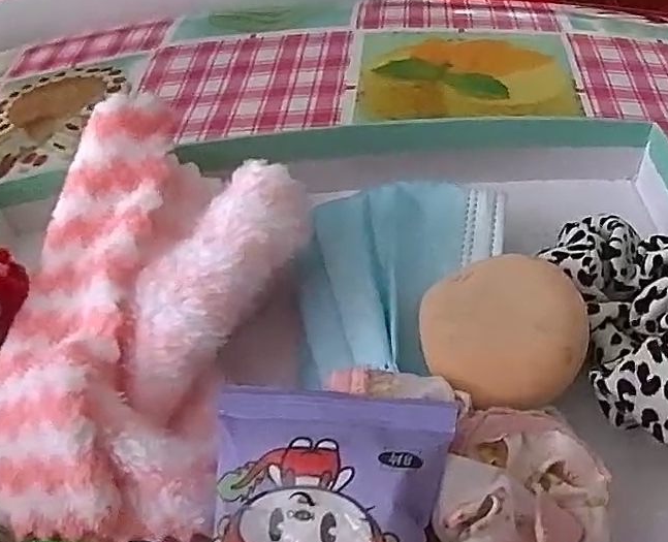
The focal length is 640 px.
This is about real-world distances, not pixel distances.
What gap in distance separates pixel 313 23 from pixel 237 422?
0.944ft

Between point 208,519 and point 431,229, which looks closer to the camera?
point 208,519

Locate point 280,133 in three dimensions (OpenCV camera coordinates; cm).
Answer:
(-2.2, -5.3, 24.4)

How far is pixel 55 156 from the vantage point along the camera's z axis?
317mm

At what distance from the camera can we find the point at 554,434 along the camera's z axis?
143 millimetres

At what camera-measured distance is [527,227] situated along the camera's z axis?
235mm

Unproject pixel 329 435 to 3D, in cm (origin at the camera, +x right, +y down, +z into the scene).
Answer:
(-0.1, 3.7, 14.1)

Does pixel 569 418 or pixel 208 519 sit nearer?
pixel 208 519

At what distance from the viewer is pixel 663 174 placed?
22.5 centimetres

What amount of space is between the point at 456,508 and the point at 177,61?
1.037ft

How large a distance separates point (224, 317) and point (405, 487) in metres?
0.07

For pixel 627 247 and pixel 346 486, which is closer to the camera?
pixel 346 486

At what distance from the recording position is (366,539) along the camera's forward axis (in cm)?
12.5

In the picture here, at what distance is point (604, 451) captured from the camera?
16.9 cm

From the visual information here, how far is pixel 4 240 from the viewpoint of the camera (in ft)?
0.87

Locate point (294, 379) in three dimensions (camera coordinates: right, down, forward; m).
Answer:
(-0.012, 0.032, 0.185)

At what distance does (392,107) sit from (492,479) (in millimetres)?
211

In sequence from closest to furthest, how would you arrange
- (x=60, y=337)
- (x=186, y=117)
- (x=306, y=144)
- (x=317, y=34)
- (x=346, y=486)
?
(x=346, y=486) → (x=60, y=337) → (x=306, y=144) → (x=186, y=117) → (x=317, y=34)

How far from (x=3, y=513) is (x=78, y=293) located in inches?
2.82

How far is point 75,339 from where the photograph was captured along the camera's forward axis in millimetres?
175

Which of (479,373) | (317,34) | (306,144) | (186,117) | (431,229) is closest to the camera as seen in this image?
(479,373)

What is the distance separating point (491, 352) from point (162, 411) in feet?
0.30

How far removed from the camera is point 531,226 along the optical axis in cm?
23.4
